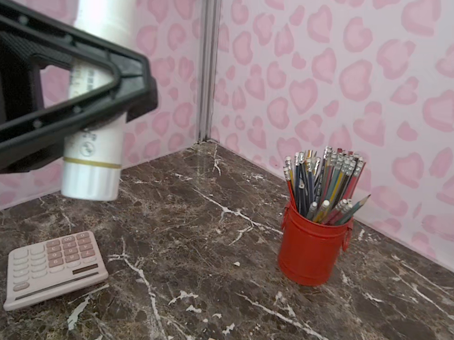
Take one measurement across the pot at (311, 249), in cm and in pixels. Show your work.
Physical size ~ 8.7 cm
Edge pixels: (283, 234), (337, 257)
Apparent size = sqrt((337 - 283)**2 + (257 - 234)**2) = 59 px
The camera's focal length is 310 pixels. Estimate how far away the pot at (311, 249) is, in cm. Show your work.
Depth = focal length * physical size / apparent size = 310 * 8.7 / 59 = 45.7 cm
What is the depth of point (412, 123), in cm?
56.4
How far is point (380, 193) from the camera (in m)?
0.640
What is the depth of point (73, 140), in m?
0.132
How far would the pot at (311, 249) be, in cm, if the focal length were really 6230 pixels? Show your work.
Depth = focal length * physical size / apparent size = 6230 * 8.7 / 59 = 918.7 cm
